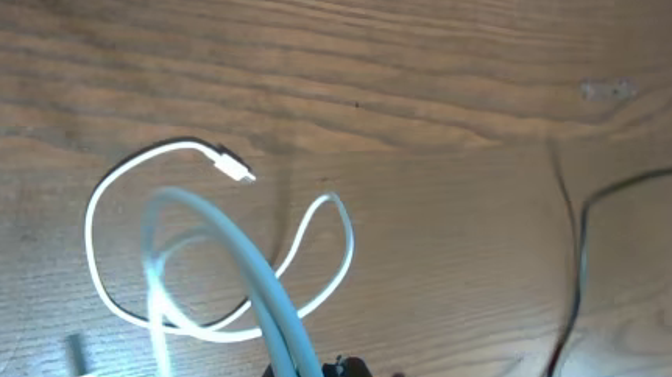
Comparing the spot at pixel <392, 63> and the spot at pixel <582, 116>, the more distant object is the spot at pixel <582, 116>.
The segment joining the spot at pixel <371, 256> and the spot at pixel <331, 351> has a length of 6.8 cm.
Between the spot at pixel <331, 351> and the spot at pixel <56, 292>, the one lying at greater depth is the spot at pixel <331, 351>.
